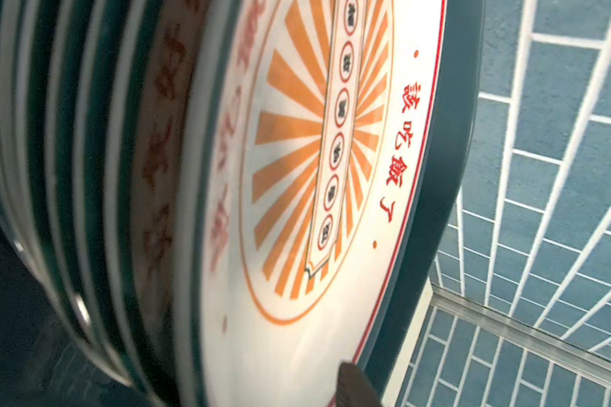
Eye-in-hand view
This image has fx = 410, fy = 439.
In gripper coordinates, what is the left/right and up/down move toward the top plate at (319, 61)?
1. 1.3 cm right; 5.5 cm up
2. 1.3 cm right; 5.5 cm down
1
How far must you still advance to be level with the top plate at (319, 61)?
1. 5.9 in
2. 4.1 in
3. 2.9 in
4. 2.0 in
4
